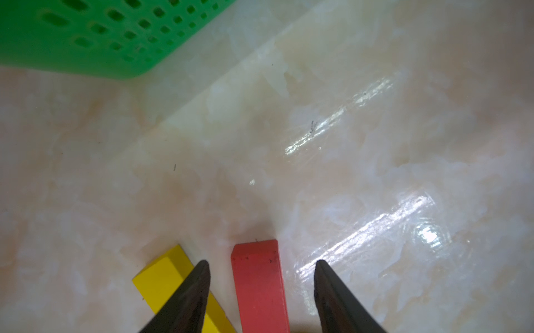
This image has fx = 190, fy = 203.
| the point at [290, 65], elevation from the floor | 0.000 m |
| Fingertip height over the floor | 0.032 m |
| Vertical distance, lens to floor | 0.121 m |
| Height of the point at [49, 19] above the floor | 0.068 m |
